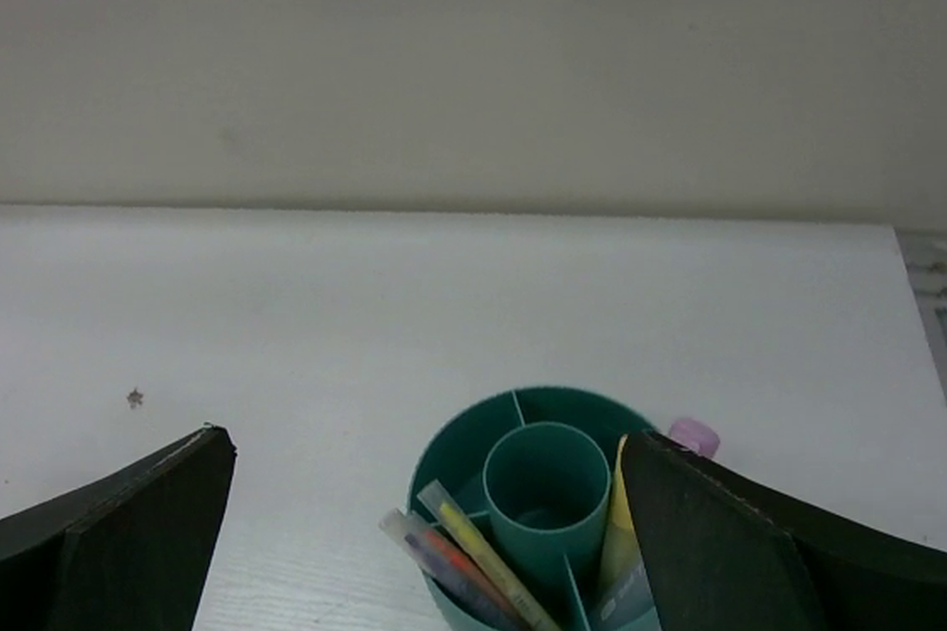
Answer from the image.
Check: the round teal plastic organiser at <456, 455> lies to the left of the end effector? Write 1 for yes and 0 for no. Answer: 0
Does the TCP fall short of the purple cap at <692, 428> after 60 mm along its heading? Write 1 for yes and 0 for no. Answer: 1
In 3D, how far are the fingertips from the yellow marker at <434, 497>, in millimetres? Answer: 195 mm.
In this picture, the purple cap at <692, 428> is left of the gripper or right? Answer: Right.
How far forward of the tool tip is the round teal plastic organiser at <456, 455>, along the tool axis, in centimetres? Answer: 13.1 cm.
